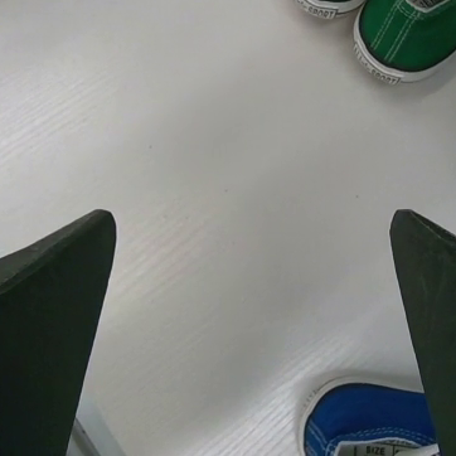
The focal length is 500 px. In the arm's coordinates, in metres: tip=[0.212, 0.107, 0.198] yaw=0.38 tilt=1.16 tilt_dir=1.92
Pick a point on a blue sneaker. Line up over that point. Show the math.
Blue sneaker: at (355, 417)
Going straight down, the gripper lands at: (236, 268)
Gap right in the image ~ 0.063 m
Gap up in the image ~ -0.080 m
Image right, in the arm's axes = (cos(yaw), sin(yaw)) = (cos(0.38), sin(0.38)) = (0.929, 0.371)
Image up, in the arm's axes = (-sin(yaw), cos(yaw)) = (-0.371, 0.929)
Move = gap right * image right + gap up * image up = 0.063 * (0.929, 0.371) + (-0.080) * (-0.371, 0.929) = (0.088, -0.051) m
Target = tip + move = (0.212, 0.107) + (0.088, -0.051) = (0.300, 0.056) m
Distance to move = sqrt(0.088**2 + (-0.051)**2) = 0.102 m
Already lined up (within 0.02 m)? 0.102 >= 0.02, so no
